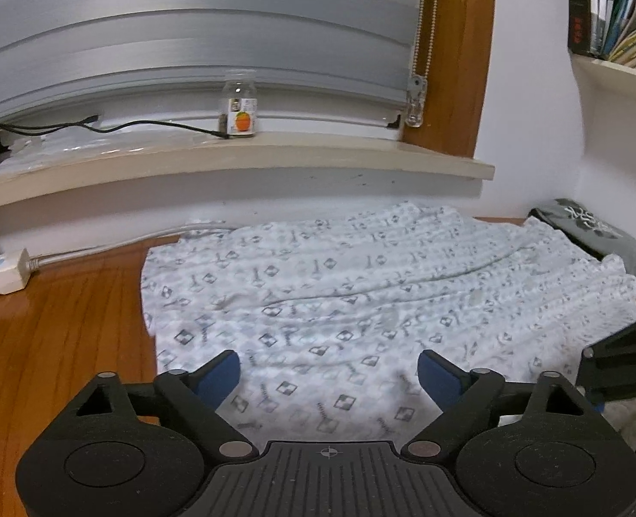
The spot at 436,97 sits 45 cm from the camera.
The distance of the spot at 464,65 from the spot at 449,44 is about 4 cm.
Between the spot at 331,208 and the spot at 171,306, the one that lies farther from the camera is the spot at 331,208.
